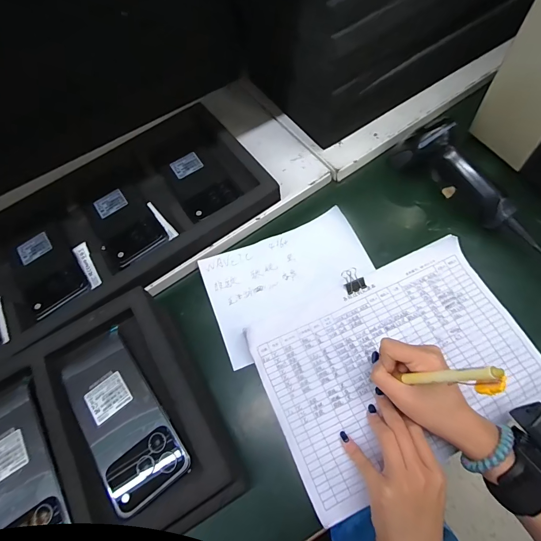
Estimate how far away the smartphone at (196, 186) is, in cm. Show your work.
Opposite edges: (183, 155), (219, 210)
True size across the view ≈ 9.2 cm
Size in the image = √((219 − 183)² + (210 − 155)²) = 66 px
Focal length ≈ 330 px
Distance = focal length × true size ÷ size in the image = 330 × 9.2 ÷ 66 = 46.0 cm
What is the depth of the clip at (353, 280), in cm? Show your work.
Opposite edges: (348, 269), (358, 292)
True size across the view ≈ 3.1 cm
Size in the image = √((358 − 348)² + (292 − 269)²) = 25 px
Distance = focal length × true size ÷ size in the image = 330 × 3.1 ÷ 25 = 40.9 cm
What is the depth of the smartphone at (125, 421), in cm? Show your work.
Opposite edges: (76, 349), (158, 495)
True size across the view ≈ 16.5 cm
Size in the image = √((158 − 76)² + (495 − 349)²) = 167 px
Distance = focal length × true size ÷ size in the image = 330 × 16.5 ÷ 167 = 32.6 cm
